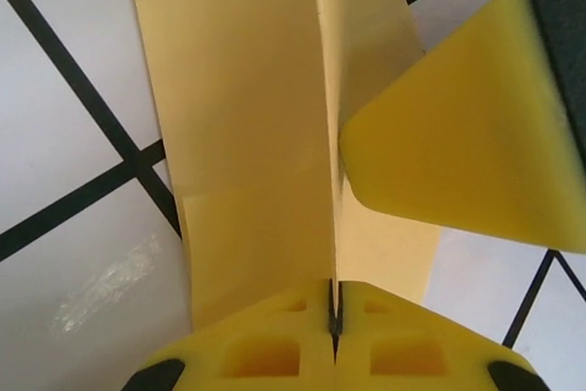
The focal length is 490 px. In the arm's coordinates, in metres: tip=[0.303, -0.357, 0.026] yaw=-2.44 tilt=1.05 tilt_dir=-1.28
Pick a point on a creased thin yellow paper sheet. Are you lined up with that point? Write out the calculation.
Creased thin yellow paper sheet: at (275, 16)
Going straight down, the gripper lands at: (336, 306)
Gap right in the image ≈ -0.012 m
Gap up in the image ≈ 0.071 m
Image right, in the arm's axes = (cos(yaw), sin(yaw)) = (cos(-2.44), sin(-2.44)) = (-0.764, -0.645)
Image up, in the arm's axes = (-sin(yaw), cos(yaw)) = (0.645, -0.764)
Move = gap right · image right + gap up · image up = -0.012 · (-0.764, -0.645) + 0.071 · (0.645, -0.764) = (0.055, -0.047) m
Target = tip + move = (0.303, -0.357) + (0.055, -0.047) = (0.358, -0.404) m
Distance to move = √(0.055² + (-0.047)²) = 0.072 m
Lined up (within 0.02 m)? 0.072 ≥ 0.02, so no
